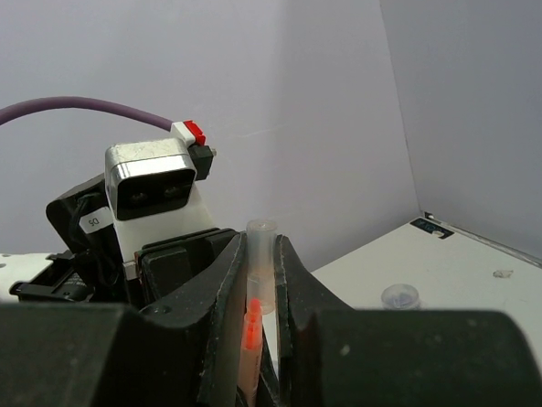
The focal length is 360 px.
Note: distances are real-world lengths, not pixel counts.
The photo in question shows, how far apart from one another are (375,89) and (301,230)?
35.0 cm

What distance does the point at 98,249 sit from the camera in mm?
266

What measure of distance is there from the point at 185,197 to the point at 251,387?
0.354 feet

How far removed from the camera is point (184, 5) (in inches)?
24.54

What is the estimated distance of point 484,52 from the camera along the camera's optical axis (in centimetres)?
57.1

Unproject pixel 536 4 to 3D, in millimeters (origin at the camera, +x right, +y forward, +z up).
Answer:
(361, 478, 271)

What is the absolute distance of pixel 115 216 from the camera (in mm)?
197

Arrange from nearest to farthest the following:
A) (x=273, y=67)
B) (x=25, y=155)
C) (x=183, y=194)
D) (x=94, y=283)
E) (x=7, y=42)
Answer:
(x=183, y=194) < (x=94, y=283) < (x=7, y=42) < (x=25, y=155) < (x=273, y=67)

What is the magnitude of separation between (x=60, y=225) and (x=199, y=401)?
24.8cm

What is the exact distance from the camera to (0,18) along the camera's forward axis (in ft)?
1.807

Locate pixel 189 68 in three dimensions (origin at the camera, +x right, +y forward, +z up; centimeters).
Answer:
(-14.8, 65.3, 24.6)

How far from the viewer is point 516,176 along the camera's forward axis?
0.607 m

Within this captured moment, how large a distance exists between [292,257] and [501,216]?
70.6 cm

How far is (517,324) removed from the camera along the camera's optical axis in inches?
20.08

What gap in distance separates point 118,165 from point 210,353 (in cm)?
13.5

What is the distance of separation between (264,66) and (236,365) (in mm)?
666

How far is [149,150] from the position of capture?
18.5 centimetres

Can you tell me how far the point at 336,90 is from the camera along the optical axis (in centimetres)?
75.0

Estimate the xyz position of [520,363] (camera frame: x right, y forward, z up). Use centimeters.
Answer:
(2.2, 3.1, -1.4)

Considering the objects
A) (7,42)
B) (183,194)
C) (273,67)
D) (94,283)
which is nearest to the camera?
(183,194)

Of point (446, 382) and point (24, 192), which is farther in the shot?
point (24, 192)

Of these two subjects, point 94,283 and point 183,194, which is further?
point 94,283

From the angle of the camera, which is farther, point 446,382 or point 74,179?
point 74,179
